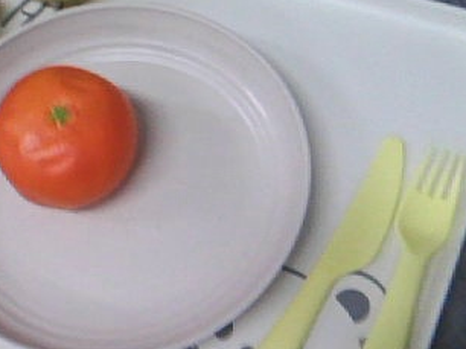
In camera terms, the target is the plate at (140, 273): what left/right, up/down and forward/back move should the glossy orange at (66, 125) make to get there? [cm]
3 cm right / 7 cm down / 3 cm forward
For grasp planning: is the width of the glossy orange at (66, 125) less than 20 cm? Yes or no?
Yes
